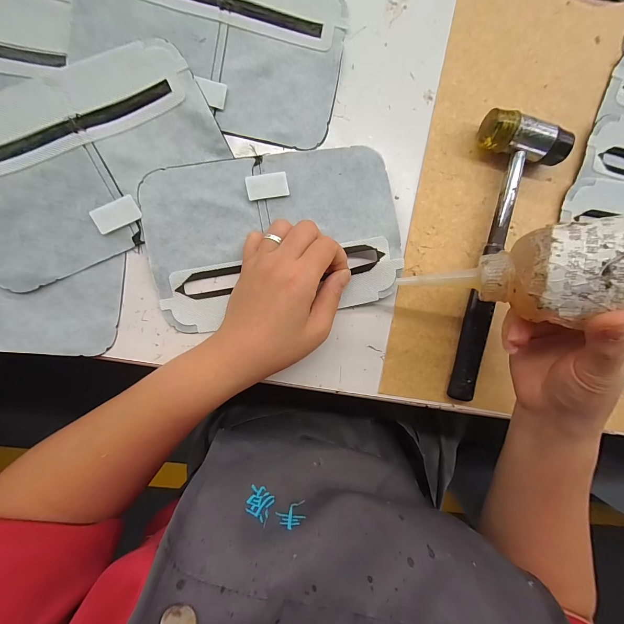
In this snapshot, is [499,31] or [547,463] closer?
[547,463]

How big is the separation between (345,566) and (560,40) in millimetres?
434

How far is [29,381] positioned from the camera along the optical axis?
93.0 centimetres

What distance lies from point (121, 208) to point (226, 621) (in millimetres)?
258

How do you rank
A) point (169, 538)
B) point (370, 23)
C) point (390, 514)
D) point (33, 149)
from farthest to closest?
point (370, 23), point (33, 149), point (390, 514), point (169, 538)

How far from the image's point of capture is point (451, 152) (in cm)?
26.2

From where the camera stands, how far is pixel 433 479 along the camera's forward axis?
41.0cm

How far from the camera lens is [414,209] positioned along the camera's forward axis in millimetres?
262

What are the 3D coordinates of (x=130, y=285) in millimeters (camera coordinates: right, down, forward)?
(-143, -21, 240)

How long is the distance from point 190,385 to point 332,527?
124 mm

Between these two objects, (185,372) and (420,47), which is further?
(420,47)

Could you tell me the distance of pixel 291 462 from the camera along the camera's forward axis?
20.8 centimetres

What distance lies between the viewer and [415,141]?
0.851ft

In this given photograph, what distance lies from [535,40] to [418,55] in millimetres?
106

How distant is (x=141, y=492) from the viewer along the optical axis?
0.779 feet

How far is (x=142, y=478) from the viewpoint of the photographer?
0.23 m

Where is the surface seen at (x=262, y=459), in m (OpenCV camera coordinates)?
(-0.033, 0.098, 0.203)

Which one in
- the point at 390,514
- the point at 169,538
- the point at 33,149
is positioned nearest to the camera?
the point at 169,538

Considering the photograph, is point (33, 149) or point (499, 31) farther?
point (499, 31)

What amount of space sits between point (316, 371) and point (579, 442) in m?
0.19

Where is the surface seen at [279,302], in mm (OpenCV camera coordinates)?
(-22, -6, 202)

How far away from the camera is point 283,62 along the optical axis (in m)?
0.24

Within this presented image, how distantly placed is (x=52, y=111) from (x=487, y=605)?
0.42 m
